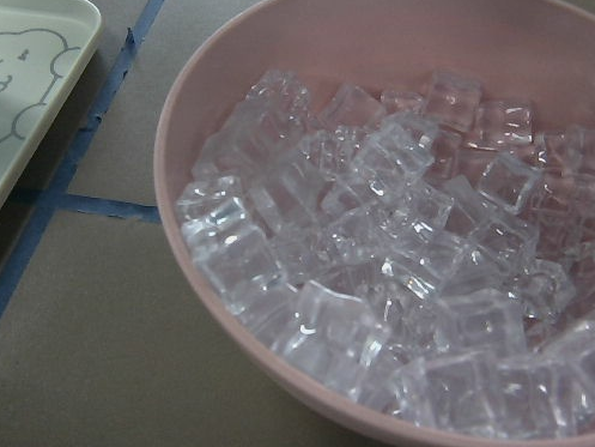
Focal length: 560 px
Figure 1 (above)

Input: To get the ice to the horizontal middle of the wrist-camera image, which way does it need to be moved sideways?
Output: left
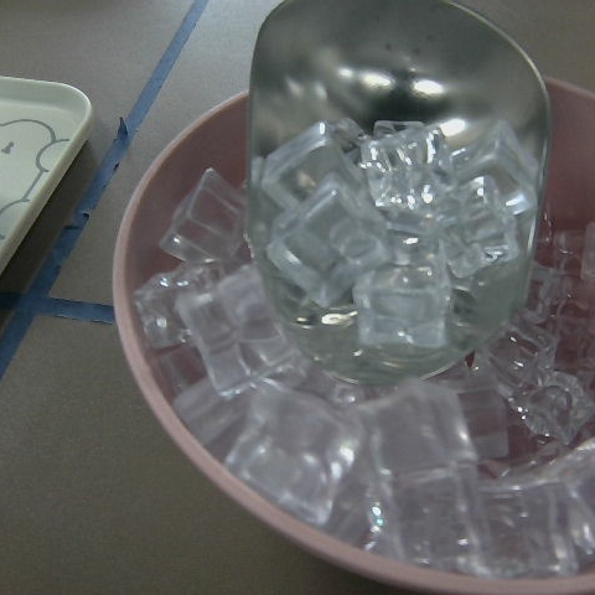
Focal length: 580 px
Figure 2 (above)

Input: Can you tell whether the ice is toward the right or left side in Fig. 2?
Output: left
